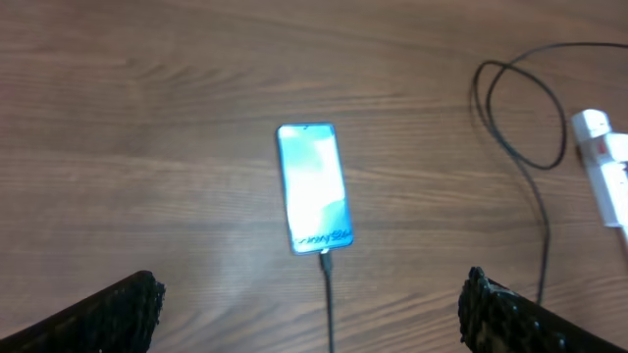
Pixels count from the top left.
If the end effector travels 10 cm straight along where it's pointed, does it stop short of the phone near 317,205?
Yes
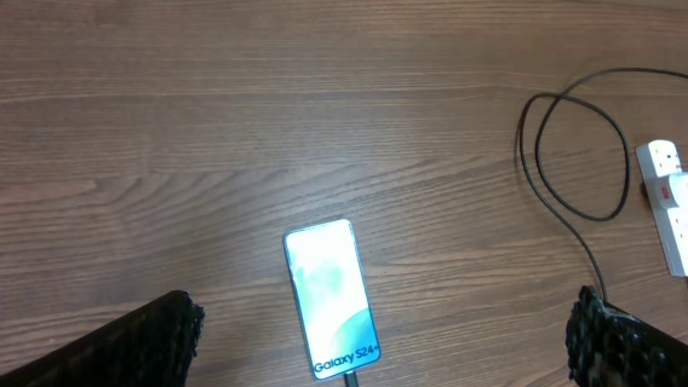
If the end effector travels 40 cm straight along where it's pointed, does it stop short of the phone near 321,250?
No
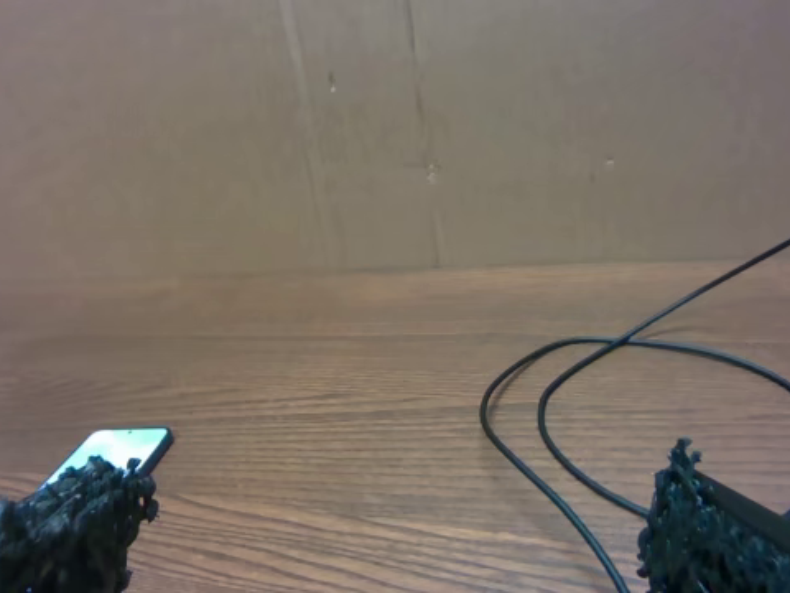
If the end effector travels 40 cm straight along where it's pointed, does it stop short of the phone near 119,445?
No
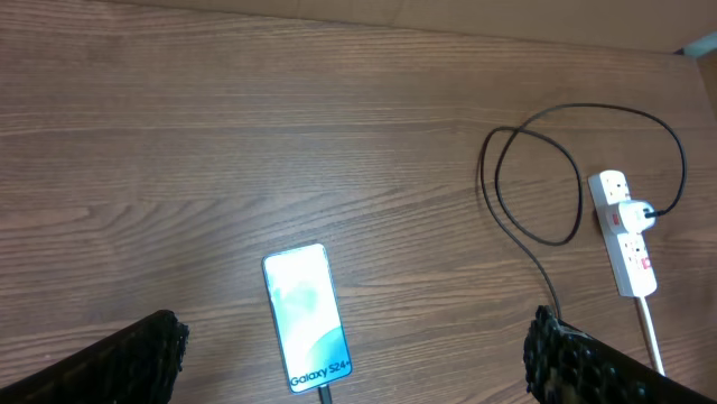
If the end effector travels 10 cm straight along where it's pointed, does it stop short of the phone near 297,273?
Yes
